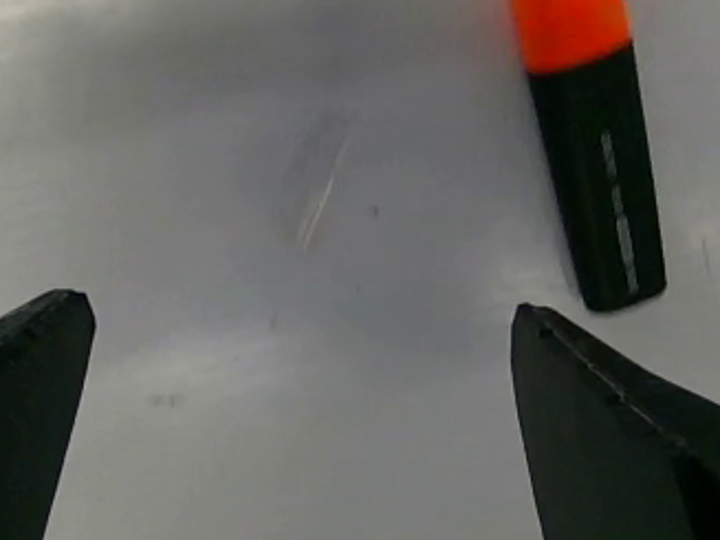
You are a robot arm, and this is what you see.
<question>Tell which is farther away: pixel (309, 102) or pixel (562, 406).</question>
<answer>Looks like pixel (309, 102).</answer>
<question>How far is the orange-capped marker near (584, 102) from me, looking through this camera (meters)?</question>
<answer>Depth: 0.215m.</answer>
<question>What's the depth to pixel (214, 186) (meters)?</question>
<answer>Its depth is about 0.219m.</answer>
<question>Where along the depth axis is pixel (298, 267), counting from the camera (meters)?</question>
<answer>Its depth is about 0.231m.</answer>
